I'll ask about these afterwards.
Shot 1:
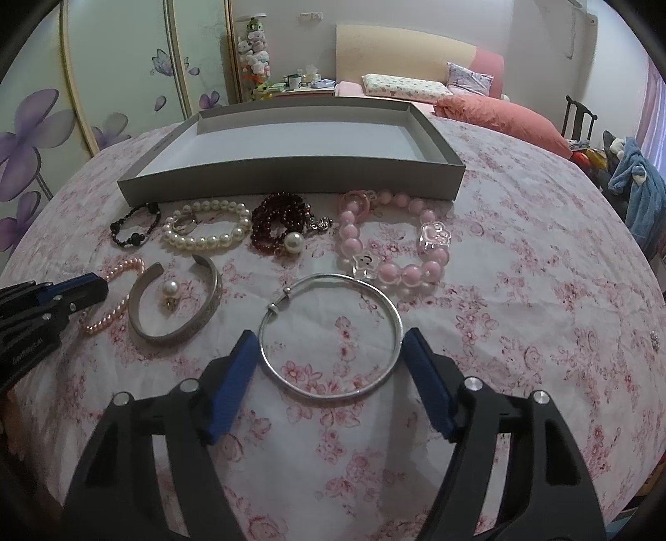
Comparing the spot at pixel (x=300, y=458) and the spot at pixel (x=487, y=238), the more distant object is the spot at pixel (x=487, y=238).
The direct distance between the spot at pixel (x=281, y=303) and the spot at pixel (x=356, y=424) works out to seven centimetres.
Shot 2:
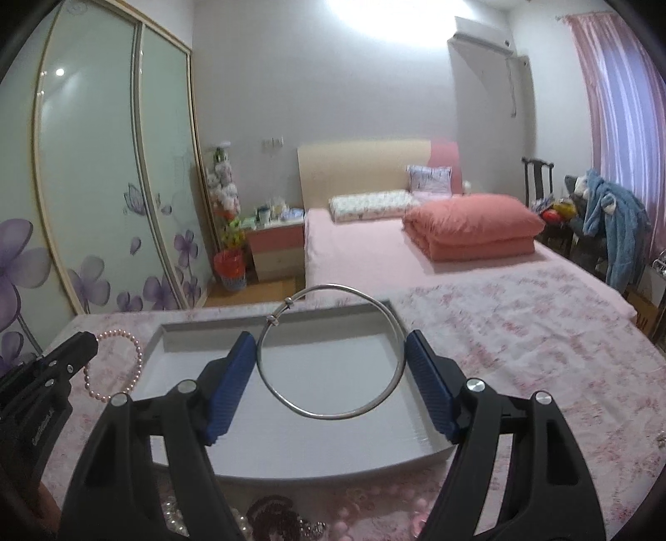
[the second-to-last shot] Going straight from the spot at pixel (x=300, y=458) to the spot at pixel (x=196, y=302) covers ten centimetres.
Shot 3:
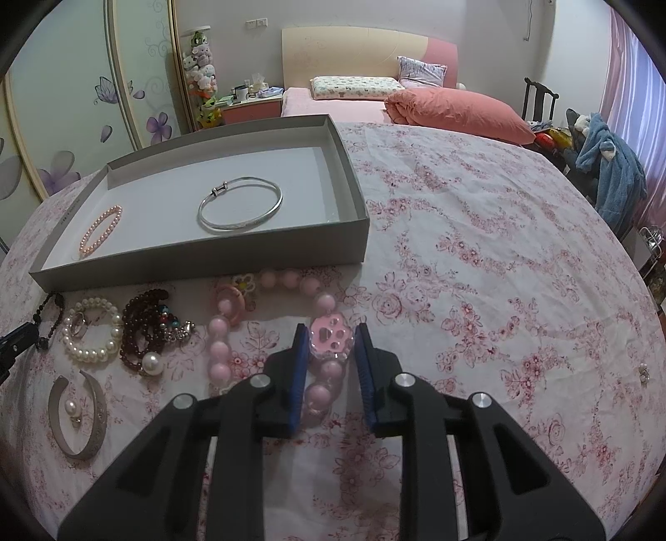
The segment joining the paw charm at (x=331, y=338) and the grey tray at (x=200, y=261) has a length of nine centimetres.
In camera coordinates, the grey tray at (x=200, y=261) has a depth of fourteen centimetres.
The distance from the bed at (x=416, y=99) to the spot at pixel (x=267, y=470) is one hundred twenty-two centimetres.
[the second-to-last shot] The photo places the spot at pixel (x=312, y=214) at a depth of two hundred one centimetres.
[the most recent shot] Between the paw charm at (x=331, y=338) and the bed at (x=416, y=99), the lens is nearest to the paw charm.
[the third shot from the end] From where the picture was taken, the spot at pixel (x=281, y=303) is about fourteen centimetres away.
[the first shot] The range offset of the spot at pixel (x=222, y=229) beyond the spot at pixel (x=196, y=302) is four centimetres.
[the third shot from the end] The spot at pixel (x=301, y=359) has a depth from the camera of twelve centimetres.
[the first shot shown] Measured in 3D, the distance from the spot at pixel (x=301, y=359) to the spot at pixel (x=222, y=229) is eleven centimetres.
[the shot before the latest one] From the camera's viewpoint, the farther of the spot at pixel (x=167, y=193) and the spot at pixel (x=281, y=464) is the spot at pixel (x=167, y=193).
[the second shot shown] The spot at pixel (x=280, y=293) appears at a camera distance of one hundred eighty-eight centimetres.
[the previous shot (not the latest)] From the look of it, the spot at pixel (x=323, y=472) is sixteen centimetres from the camera.
